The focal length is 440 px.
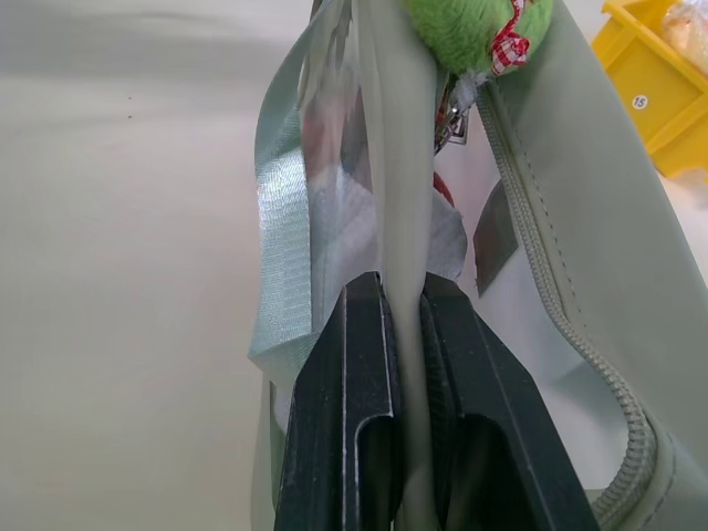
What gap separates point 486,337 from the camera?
0.07m

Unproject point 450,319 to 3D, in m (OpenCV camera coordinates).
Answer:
(0.016, 0.009, 0.070)

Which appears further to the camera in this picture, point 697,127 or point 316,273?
point 697,127

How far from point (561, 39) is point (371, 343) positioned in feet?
0.31

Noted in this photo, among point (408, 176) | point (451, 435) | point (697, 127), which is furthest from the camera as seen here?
point (697, 127)

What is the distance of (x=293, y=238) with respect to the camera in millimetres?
135

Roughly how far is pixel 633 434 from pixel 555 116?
2.86 inches

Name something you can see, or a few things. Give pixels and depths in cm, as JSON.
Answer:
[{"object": "keychain", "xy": [471, 28], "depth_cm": 9.2}]

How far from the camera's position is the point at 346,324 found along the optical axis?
0.07 meters

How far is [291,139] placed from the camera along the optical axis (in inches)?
6.20

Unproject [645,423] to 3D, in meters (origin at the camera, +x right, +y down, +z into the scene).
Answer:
(0.048, 0.026, 0.070)

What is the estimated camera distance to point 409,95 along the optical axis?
90 mm

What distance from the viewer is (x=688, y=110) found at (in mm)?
390

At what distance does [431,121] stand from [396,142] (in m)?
0.01

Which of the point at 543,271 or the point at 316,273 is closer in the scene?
the point at 543,271

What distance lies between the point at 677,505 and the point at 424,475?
0.04 m

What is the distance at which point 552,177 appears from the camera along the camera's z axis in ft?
0.33

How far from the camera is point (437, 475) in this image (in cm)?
6.4
